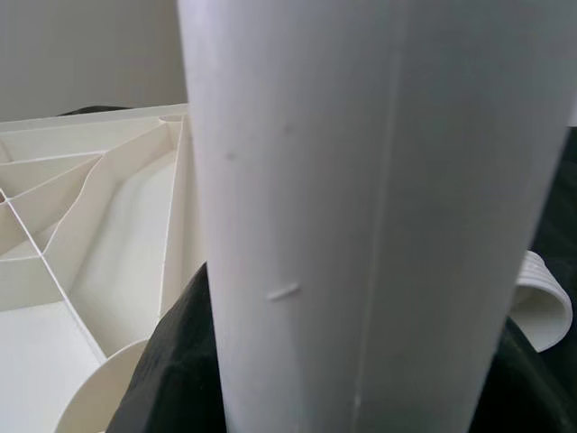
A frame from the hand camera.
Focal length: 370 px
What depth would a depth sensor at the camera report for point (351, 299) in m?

0.050 m.

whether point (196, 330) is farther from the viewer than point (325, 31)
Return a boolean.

True

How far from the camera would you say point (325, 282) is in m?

0.050 m.

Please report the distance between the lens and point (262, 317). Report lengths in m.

0.055 m.

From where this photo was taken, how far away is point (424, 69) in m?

0.039 m.

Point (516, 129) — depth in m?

0.044 m.

